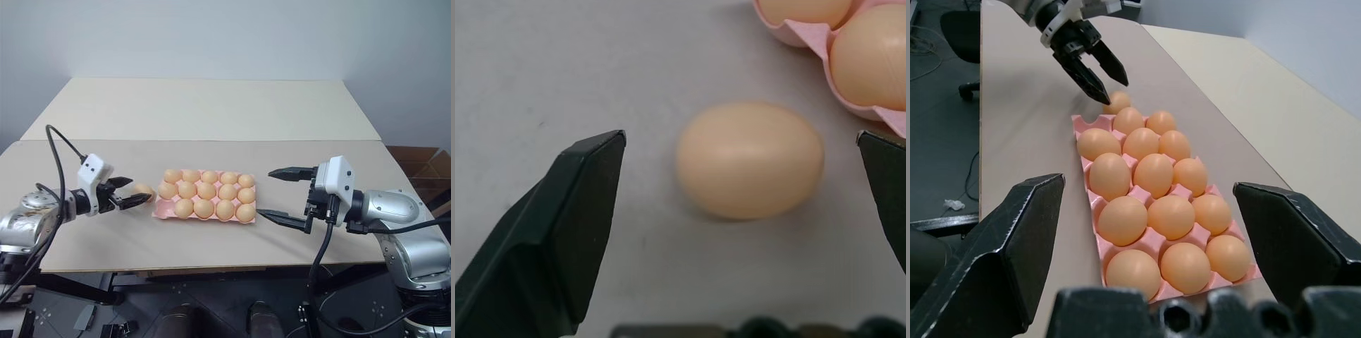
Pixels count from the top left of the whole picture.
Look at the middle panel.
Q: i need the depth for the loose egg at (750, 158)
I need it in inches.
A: 3.9 in
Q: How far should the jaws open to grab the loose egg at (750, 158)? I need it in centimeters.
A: 4.5 cm
